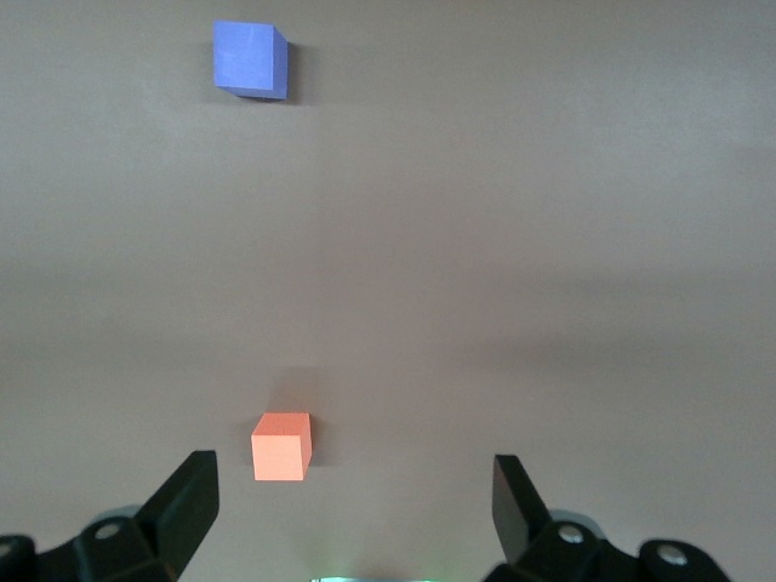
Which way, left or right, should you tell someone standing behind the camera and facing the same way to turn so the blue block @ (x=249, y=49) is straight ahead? Left
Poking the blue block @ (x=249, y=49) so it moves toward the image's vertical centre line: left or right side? Left
